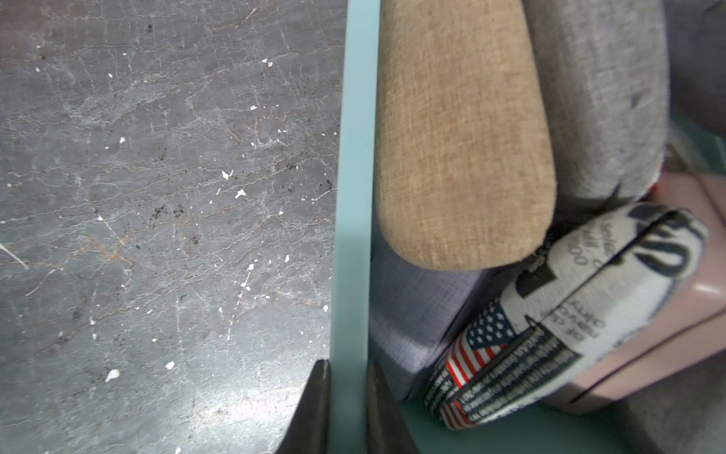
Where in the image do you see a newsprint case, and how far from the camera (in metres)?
[550,326], 0.090 metres

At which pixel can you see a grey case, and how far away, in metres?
[596, 98], 0.081 metres

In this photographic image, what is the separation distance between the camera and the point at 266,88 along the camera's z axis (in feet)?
0.92

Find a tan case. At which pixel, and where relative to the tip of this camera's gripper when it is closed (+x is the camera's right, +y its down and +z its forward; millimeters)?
(463, 137), offset (36, -78, -14)

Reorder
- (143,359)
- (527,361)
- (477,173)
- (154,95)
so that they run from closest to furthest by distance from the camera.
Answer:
(477,173) → (527,361) → (143,359) → (154,95)

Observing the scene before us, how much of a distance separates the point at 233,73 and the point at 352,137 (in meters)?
0.26

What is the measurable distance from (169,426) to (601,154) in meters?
0.36

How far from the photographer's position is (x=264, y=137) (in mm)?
275

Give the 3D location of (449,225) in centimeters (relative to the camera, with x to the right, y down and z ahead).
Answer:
(3.2, 0.0, 8.1)

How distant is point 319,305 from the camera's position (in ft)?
0.85

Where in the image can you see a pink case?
(687, 307)

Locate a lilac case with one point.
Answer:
(412,314)

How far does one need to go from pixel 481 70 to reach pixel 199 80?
0.990ft

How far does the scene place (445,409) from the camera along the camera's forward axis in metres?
0.15

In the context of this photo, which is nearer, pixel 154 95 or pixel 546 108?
pixel 546 108

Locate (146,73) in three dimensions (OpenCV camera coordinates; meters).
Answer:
(-0.219, -0.155, 0.275)

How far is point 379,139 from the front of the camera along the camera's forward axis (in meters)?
0.10

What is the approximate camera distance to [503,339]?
0.11 m

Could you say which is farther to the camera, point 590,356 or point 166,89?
point 166,89

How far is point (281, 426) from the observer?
0.24m

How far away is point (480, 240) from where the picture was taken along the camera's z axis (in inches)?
3.03

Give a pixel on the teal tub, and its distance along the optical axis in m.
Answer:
(356, 157), 0.098 m

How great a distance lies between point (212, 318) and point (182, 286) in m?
0.04
